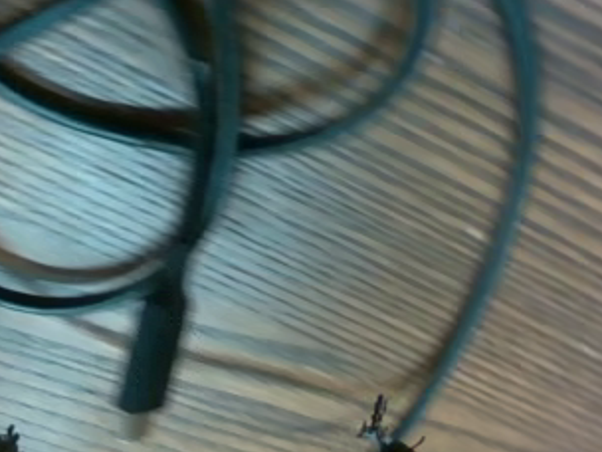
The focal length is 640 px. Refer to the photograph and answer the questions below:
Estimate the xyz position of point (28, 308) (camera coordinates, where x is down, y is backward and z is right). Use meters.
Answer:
(0.021, -0.155, -0.069)

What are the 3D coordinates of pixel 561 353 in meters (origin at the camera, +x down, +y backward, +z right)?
(0.030, -0.160, 0.060)

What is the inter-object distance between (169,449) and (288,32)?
0.129 metres

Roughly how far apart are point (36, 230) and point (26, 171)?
1.6 centimetres

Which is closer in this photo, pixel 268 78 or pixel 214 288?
pixel 268 78

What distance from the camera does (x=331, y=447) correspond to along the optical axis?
18.3cm

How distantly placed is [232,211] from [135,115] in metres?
0.029

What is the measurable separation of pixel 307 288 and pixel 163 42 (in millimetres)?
65

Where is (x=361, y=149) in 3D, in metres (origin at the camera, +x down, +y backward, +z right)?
(-0.015, -0.130, 0.011)

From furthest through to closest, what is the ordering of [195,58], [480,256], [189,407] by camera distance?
[189,407], [480,256], [195,58]

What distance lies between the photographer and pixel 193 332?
160mm

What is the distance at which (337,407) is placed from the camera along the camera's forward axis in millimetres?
174

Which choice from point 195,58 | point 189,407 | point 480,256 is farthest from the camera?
point 189,407

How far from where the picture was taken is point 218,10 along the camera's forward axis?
114mm

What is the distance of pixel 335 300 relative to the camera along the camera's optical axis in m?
0.152

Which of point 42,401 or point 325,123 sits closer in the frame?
point 325,123

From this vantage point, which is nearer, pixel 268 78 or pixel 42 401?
pixel 268 78

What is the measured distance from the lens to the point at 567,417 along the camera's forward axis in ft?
0.564

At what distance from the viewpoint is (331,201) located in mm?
137

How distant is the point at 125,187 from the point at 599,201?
96 millimetres

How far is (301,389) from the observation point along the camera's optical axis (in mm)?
170

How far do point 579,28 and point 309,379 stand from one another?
99 millimetres

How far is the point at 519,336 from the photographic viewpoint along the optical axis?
0.157 metres
